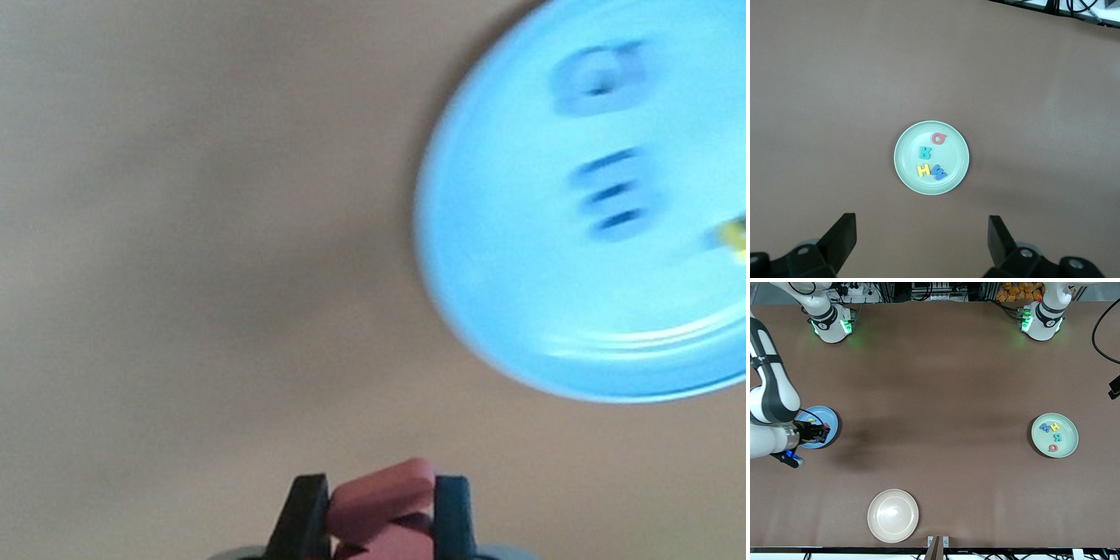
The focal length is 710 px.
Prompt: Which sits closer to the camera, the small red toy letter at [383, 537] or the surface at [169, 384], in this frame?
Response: small red toy letter at [383, 537]

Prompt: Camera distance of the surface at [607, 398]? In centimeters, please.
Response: 31.7

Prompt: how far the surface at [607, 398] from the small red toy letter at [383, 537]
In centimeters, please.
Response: 19.6

